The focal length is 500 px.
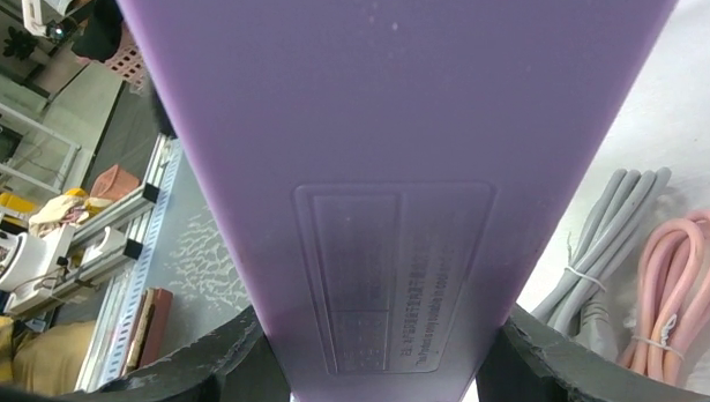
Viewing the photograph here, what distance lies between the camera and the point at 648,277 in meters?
0.281

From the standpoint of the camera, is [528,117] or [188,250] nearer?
[528,117]

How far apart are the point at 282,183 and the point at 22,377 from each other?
1155mm

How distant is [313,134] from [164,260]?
2.394 feet

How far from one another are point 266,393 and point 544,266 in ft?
0.943

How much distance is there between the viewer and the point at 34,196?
171.32 inches

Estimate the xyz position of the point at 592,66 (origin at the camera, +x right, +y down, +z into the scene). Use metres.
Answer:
(0.027, -0.015, 0.055)

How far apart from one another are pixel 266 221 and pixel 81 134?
200.50 inches

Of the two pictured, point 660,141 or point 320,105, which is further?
point 660,141

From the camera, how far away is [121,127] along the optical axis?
420.4 centimetres

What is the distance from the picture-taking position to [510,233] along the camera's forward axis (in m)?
0.077

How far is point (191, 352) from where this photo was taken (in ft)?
0.301

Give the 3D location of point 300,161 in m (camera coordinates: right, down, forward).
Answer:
(-0.007, -0.005, 0.065)

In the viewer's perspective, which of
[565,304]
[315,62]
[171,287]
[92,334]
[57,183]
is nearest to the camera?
[315,62]

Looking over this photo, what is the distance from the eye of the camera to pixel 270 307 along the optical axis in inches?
3.72

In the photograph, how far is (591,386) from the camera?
0.221 ft

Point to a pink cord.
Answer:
[688,276]

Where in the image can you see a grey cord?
(595, 254)

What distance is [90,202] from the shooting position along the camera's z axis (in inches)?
127.20
